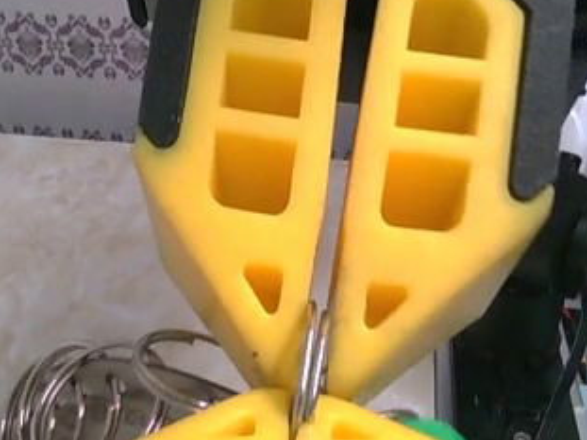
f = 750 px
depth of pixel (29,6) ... 30 inches
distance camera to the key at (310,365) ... 4 inches
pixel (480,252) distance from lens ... 4 inches
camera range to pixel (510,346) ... 18 inches
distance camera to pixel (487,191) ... 4 inches
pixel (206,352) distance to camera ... 20 inches
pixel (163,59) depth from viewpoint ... 4 inches
